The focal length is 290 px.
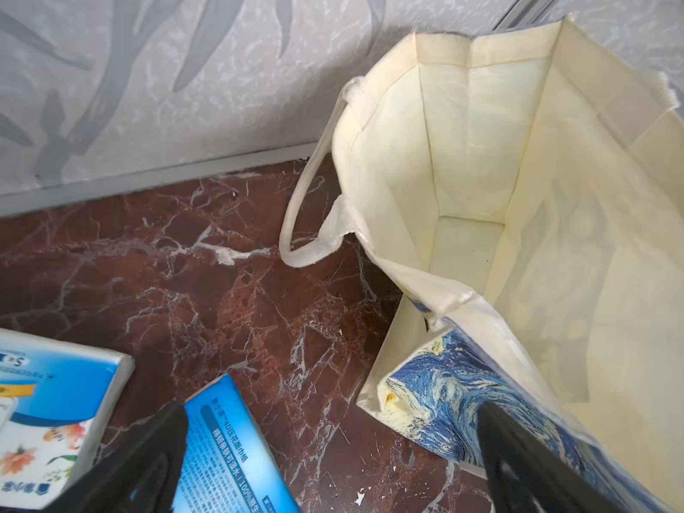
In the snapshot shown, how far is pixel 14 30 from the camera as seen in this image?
188mm

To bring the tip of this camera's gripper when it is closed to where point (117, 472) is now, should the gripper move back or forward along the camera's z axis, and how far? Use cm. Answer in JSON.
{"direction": "back", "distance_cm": 3.0}

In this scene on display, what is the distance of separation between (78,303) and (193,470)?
0.606ft

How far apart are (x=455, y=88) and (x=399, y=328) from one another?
27.6 centimetres

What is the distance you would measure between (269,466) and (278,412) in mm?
80

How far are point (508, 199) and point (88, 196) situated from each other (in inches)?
20.83

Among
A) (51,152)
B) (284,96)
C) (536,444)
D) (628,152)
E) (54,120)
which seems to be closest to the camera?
(536,444)

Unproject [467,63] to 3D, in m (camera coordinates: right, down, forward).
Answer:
(0.131, -0.190, 0.303)

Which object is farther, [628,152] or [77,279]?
[77,279]

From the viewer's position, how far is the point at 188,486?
0.663 ft

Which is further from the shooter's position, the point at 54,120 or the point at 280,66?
the point at 280,66

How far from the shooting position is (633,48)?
15.16 inches

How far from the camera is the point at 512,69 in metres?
0.292

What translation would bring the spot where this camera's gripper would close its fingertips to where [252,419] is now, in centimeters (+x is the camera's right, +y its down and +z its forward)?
(-7.2, 7.6, 14.0)

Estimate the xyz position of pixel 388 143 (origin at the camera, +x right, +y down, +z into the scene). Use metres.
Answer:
(0.059, -0.136, 0.370)

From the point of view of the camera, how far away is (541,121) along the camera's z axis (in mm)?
311

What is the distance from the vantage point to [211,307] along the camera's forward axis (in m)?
0.312

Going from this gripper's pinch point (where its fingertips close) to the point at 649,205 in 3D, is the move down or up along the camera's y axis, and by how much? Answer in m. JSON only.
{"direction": "up", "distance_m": 0.085}

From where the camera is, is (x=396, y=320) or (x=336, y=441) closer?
(x=336, y=441)

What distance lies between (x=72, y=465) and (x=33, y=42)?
276 millimetres

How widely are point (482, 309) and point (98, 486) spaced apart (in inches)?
6.54

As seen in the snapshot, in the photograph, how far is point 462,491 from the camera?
368 millimetres

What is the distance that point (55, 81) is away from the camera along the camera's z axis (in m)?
0.225

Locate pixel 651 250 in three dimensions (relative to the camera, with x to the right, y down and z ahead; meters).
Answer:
(0.224, -0.004, 0.213)

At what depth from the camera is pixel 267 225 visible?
373 millimetres

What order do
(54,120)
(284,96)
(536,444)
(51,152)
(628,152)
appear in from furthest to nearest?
1. (284,96)
2. (51,152)
3. (54,120)
4. (628,152)
5. (536,444)

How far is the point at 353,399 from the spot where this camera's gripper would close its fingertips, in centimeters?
27.6
